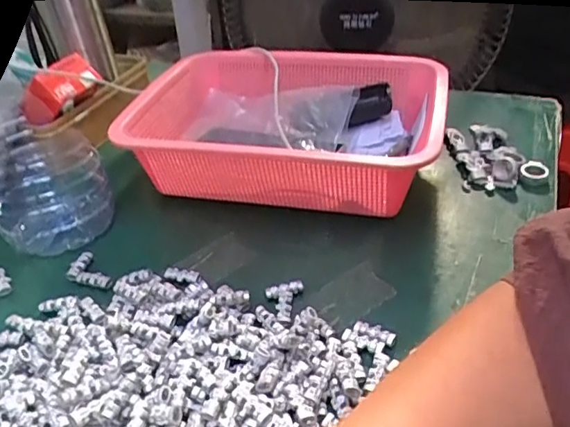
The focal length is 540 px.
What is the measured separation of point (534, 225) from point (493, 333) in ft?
0.21

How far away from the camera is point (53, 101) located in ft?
1.80

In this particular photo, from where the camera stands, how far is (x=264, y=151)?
445 millimetres

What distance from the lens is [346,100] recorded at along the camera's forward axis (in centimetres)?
53.7

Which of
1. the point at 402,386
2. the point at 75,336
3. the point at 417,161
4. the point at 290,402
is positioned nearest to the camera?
the point at 402,386

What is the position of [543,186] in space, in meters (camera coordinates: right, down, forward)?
(0.246, -0.026, 0.513)

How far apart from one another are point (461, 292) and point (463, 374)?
15.2cm

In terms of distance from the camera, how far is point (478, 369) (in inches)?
10.80

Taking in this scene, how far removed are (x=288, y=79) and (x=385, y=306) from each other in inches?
11.25

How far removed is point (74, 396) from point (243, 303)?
0.13m

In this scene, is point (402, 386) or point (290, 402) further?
point (290, 402)

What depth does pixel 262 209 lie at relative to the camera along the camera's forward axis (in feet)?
1.68

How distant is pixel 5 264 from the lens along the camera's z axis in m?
0.47

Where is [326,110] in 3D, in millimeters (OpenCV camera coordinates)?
(40, -101, 529)

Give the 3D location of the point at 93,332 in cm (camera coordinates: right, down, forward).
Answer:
(-13.7, 8.5, 38.7)

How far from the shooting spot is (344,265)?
451 mm

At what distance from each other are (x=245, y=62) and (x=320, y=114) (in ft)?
0.44

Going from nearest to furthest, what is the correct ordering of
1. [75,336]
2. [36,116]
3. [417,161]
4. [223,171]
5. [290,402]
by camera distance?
[290,402] → [75,336] → [417,161] → [223,171] → [36,116]

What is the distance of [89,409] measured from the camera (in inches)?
12.81

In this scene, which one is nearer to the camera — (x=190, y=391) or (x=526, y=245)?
(x=526, y=245)

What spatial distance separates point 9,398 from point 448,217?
37.0cm

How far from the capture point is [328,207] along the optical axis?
1.601ft
